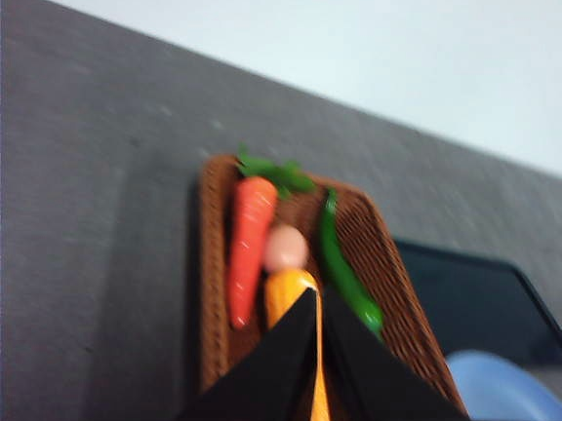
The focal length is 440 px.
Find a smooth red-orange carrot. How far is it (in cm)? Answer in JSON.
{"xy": [257, 194], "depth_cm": 41.0}
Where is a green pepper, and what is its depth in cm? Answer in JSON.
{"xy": [339, 274], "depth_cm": 42.7}
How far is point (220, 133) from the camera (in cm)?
58.1
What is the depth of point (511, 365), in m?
0.464
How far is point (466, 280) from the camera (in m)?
0.578
